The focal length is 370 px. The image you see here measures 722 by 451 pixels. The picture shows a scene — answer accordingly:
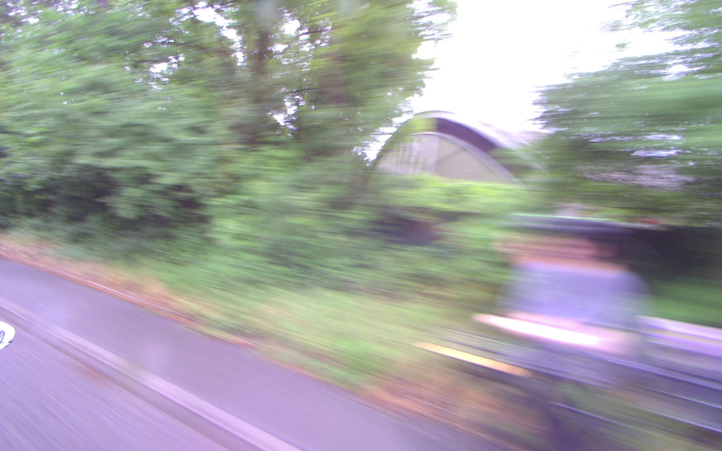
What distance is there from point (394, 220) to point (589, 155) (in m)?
3.70

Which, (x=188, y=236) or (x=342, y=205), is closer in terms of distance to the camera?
(x=188, y=236)

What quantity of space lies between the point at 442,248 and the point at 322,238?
2170mm

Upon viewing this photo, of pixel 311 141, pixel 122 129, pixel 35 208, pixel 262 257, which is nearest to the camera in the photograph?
pixel 262 257

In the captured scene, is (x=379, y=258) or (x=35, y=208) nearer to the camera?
(x=379, y=258)

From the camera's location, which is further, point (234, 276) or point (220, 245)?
point (220, 245)

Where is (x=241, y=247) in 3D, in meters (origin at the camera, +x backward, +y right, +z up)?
(-5.70, -1.86, -0.18)

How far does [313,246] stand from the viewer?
18.4 ft

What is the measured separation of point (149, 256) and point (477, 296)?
586 cm

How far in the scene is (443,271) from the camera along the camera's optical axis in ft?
20.0

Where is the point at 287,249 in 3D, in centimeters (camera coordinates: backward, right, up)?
(-565, -114, -21)

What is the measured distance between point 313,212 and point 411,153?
1.96 metres

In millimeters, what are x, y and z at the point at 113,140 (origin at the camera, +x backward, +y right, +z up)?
(-5919, -3975, 1461)

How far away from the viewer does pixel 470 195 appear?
30.4 ft

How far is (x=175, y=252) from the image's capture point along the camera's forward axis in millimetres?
6199

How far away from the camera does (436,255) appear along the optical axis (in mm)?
6133

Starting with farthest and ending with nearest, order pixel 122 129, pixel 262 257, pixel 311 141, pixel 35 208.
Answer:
pixel 35 208, pixel 311 141, pixel 122 129, pixel 262 257

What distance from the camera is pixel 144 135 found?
6547 millimetres

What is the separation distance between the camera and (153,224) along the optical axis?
823cm

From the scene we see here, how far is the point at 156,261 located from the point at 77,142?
2091 millimetres

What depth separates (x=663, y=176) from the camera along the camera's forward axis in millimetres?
3485

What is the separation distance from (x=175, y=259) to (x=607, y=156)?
21.6 ft

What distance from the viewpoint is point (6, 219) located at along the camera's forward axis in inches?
410
